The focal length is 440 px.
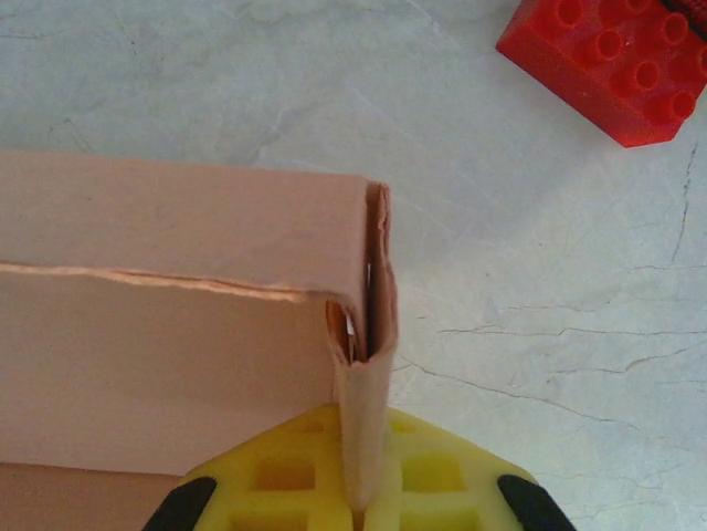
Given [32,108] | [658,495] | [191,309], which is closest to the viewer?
[191,309]

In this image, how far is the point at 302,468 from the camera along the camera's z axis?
70 millimetres

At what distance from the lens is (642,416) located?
0.178 m

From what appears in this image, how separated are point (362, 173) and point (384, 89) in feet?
0.093

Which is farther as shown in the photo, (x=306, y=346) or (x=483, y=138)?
(x=483, y=138)

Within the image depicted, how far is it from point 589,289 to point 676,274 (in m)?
0.039

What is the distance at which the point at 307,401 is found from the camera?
11.6 centimetres

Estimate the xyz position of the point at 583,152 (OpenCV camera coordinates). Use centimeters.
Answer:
(8.6, -4.2, 15.8)

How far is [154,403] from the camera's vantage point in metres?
0.116

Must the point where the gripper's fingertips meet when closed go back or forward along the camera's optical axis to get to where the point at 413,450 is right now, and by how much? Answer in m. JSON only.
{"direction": "back", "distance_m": 0.022}

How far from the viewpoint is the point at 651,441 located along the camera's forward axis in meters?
0.181

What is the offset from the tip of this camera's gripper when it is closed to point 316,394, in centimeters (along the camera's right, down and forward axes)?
(-1.0, -0.1, 2.2)

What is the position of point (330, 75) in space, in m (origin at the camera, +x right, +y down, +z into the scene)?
(-0.006, -0.061, 0.139)

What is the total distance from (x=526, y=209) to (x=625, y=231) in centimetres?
4.3

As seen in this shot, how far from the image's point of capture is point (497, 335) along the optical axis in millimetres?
162

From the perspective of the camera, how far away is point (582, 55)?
13.3 centimetres

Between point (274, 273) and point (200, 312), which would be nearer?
point (274, 273)

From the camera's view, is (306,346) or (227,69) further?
(227,69)

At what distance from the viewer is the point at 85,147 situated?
0.427ft

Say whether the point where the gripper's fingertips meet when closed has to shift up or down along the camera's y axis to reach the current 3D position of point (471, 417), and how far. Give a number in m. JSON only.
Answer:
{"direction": "down", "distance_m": 0.022}

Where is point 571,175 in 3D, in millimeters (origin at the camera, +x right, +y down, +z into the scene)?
(82, -34, 158)

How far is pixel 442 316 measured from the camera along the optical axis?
0.516 ft

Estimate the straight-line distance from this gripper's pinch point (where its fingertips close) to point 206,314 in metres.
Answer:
0.043

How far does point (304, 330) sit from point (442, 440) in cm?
4.2

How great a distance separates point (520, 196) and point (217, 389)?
0.394 feet

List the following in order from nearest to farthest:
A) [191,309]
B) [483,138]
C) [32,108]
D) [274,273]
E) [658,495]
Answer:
[274,273] < [191,309] < [32,108] < [483,138] < [658,495]
